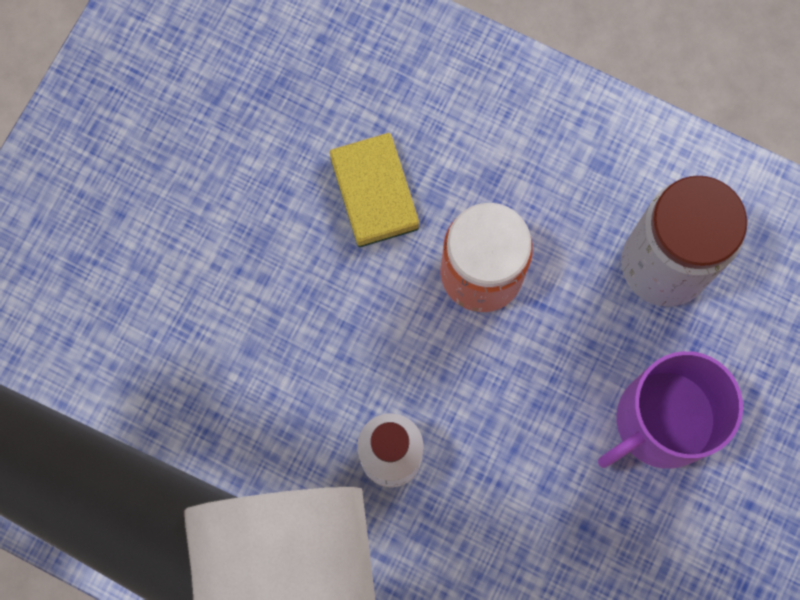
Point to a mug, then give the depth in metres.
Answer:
(677, 412), 1.152 metres

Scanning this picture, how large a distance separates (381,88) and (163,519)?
0.77 metres

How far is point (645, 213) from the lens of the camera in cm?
107.2

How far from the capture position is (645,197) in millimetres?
1196

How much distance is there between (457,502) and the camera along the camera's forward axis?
3.740 feet

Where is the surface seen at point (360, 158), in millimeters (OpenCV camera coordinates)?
(-35, -124, 1179)

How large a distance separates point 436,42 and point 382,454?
16.13 inches

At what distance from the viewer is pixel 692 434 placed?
3.765ft

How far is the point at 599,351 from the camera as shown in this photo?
116.7cm

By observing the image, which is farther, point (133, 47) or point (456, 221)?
point (133, 47)

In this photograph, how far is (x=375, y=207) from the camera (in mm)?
1169

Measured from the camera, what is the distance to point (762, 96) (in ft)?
7.11

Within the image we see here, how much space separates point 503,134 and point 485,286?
0.19 m

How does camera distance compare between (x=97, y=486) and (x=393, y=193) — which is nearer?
(x=97, y=486)

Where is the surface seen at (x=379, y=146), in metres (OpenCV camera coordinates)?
(-0.018, -0.135, 1.181)

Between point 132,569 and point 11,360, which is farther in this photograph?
point 11,360

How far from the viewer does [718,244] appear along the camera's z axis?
1036mm

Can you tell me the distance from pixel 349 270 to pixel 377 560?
0.25 m
